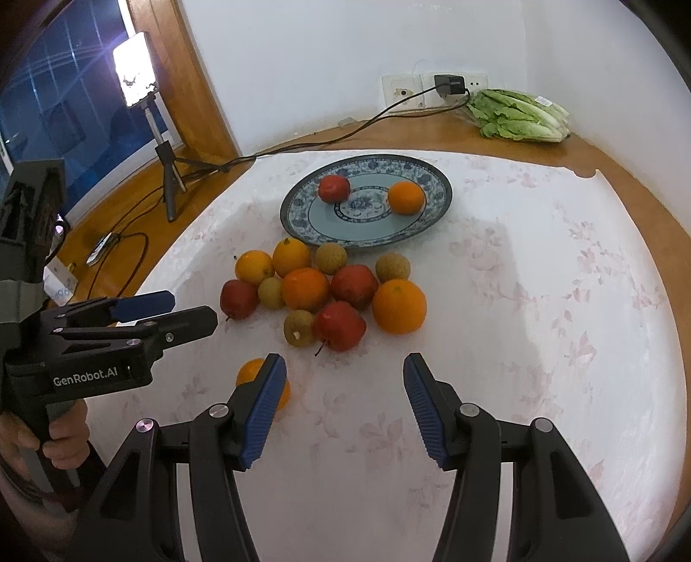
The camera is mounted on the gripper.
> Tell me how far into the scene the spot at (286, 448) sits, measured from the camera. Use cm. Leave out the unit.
14.0
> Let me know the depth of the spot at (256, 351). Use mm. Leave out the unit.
187
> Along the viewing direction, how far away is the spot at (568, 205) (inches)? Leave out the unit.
8.3
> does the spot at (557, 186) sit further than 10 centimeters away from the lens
Yep.
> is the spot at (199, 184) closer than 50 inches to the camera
Yep.
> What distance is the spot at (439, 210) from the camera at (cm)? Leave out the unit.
22.2
